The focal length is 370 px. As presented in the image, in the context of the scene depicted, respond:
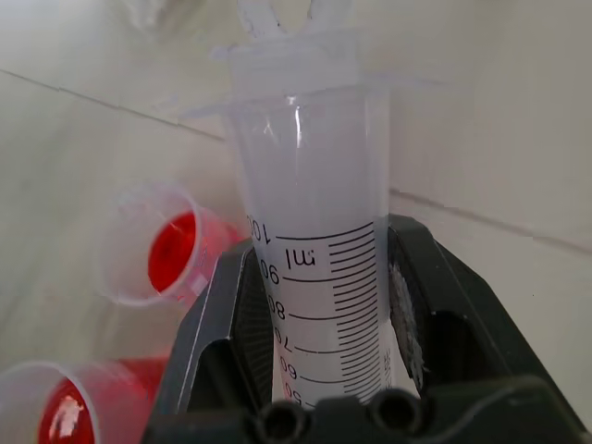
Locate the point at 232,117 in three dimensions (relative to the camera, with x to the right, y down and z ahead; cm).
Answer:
(-1.1, -2.0, 7.2)

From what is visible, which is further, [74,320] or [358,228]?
[74,320]

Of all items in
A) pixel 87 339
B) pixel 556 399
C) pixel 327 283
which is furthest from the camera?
pixel 87 339

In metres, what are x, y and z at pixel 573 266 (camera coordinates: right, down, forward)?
(0.175, 0.030, 0.223)

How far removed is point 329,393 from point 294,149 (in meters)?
0.06

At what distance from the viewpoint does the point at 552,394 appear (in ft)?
0.18

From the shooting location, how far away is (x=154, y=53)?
0.38 metres

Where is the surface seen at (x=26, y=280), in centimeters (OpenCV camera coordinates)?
(-24.3, 5.6, 33.1)

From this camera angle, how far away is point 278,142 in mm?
69

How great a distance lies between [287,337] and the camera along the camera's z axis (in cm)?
8.6

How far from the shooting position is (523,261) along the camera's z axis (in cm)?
23.1

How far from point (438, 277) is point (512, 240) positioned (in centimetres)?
20.8

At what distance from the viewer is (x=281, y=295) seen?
0.08 metres

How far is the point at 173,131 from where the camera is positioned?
0.34 metres

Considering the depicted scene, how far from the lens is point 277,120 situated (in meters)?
0.07

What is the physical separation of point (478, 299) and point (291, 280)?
0.04 m

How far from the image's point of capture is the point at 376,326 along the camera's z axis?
8.6 centimetres

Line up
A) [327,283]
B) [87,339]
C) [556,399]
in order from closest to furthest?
[556,399], [327,283], [87,339]

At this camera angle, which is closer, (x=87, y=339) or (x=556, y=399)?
(x=556, y=399)

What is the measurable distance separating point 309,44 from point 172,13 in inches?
15.28

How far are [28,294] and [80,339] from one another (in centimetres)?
8.0

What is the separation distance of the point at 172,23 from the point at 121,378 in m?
0.35

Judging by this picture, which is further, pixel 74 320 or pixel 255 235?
pixel 74 320
